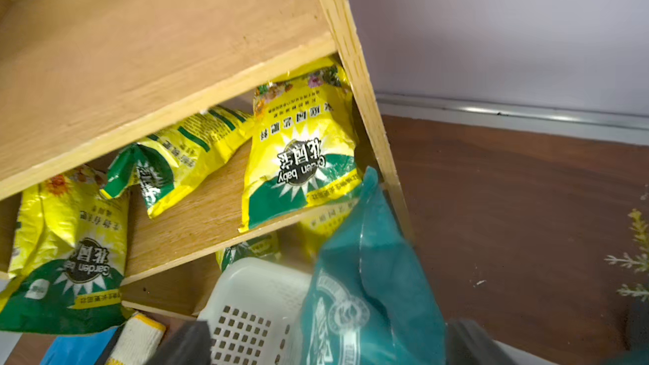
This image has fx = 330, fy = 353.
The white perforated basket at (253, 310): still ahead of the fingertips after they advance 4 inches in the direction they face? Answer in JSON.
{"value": true}

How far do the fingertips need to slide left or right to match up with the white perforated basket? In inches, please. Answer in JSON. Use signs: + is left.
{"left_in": 2.6}

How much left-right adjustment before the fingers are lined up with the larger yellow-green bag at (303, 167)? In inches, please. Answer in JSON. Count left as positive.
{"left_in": 0.2}

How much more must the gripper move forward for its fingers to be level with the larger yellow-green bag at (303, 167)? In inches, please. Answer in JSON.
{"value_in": 6.7}

